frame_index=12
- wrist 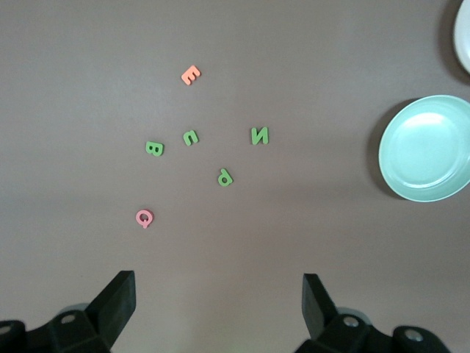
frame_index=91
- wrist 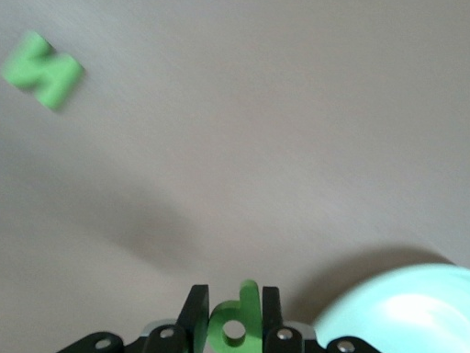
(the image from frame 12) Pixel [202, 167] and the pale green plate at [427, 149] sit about 437 millimetres from each other.
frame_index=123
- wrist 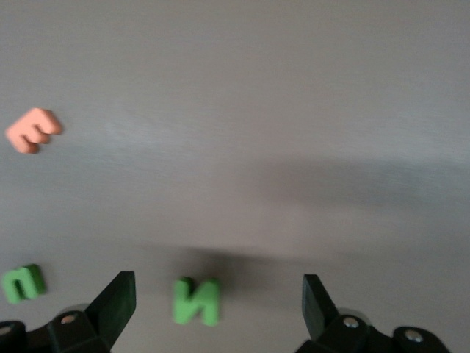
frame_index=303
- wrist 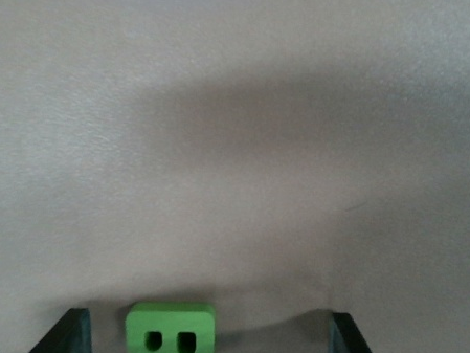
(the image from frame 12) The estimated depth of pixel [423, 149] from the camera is 543 millimetres.
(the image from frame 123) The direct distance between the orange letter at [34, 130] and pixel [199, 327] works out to 185 millimetres.
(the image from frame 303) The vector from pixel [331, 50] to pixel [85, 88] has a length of 86 millimetres.
